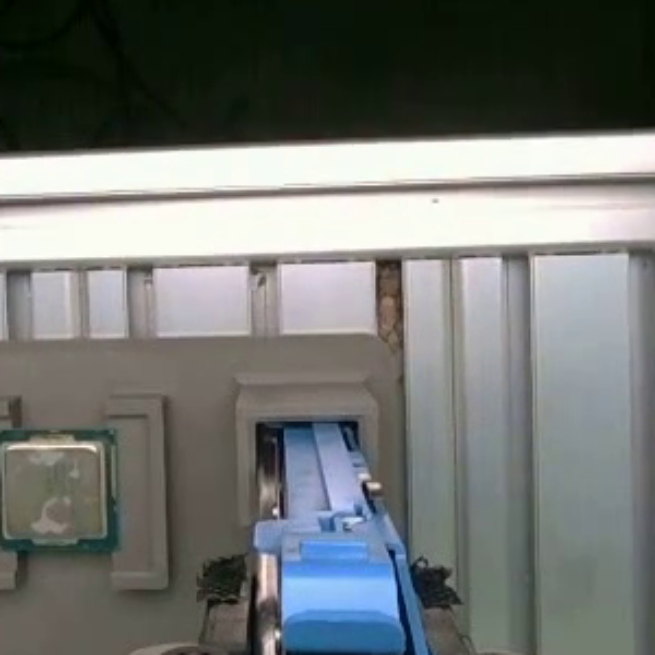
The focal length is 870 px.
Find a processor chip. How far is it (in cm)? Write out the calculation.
Position in the image: (60, 492)
Edge pixels: (55, 431), (58, 549)
Size in the image = √((58 - 55)² + (549 - 431)²) = 118 px
Actual size ≈ 3.6 cm
Distance = focal length × actual size / size in the image = 870 × 3.6 / 118 = 26.5 cm
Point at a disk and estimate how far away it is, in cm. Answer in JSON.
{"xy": [335, 603], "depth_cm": 12.0}
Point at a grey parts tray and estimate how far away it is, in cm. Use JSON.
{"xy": [186, 374], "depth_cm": 27.0}
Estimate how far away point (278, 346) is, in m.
0.270
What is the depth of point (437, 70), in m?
1.087
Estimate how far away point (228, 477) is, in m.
0.269
